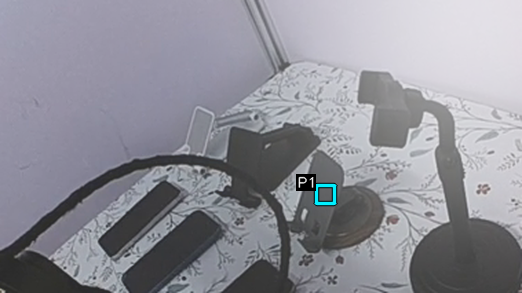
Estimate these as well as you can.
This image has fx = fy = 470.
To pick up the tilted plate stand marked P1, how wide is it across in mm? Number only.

88

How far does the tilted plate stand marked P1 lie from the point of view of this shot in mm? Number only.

499

